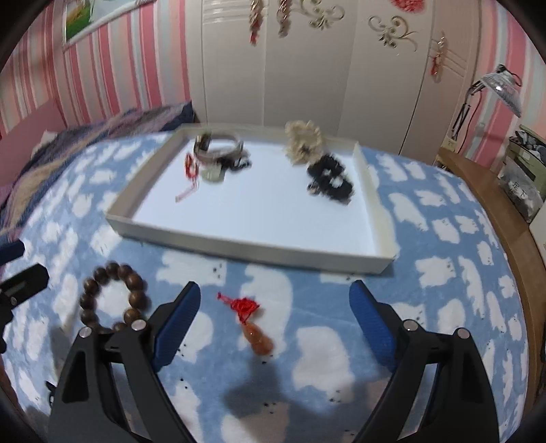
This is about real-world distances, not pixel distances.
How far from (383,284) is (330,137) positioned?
25.6 cm

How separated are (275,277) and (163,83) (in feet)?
6.219

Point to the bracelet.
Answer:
(114, 296)

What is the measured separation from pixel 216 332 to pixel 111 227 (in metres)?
0.206

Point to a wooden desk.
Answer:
[495, 204]

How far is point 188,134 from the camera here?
35.6 cm

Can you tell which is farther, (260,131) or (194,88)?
(194,88)

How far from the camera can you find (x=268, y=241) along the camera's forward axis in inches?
9.06

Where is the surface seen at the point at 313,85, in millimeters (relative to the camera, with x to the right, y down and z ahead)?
(195, -677, 844)

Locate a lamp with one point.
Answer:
(502, 89)

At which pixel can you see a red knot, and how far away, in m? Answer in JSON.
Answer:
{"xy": [245, 306], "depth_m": 0.172}

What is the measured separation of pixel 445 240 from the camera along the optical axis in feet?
0.789

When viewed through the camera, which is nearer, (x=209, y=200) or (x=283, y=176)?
(x=209, y=200)

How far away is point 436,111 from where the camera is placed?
0.785m

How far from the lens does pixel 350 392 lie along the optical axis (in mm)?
129

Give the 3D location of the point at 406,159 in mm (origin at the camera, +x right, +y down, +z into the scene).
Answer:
(293, -142, 379)

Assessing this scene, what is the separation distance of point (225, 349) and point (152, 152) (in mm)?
368

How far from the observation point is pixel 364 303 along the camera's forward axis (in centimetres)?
9.4

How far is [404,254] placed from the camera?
8.94 inches

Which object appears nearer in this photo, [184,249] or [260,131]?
[184,249]

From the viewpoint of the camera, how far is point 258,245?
18.8 centimetres
